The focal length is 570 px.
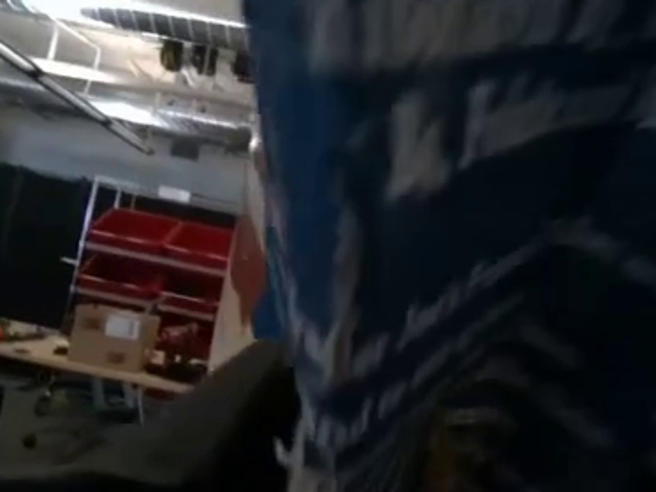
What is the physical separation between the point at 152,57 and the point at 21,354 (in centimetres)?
275.7

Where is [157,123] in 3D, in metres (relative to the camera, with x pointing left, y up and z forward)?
(1.376, 0.986, 4.693)

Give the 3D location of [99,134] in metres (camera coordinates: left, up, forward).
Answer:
(1.839, 0.896, 4.676)

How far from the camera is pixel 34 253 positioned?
4188 mm

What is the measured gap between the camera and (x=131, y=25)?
398.1 centimetres

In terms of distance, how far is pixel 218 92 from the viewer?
463.4cm

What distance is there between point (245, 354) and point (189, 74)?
4814 mm

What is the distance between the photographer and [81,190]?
14.495 ft

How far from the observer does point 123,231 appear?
166.17 inches

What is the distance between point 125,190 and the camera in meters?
4.526

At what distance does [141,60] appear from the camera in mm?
4498

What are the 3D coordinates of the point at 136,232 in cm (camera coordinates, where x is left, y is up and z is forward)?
(140.1, 9.3, 422.8)

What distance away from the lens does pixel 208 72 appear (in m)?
4.586

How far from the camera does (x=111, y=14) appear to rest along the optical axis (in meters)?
3.917

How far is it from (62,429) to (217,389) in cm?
395.2
